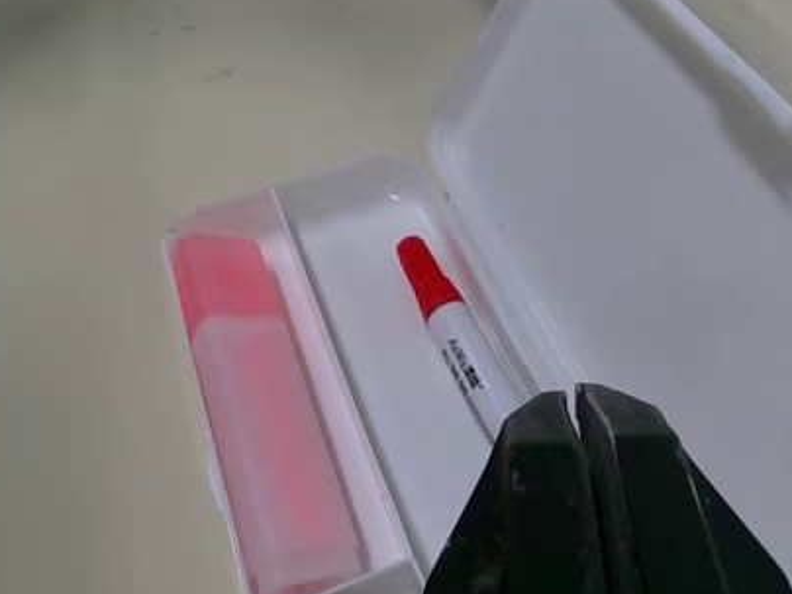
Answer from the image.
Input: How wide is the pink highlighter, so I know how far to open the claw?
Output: About 2.6 centimetres.
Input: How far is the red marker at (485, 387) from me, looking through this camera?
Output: About 21.3 centimetres.
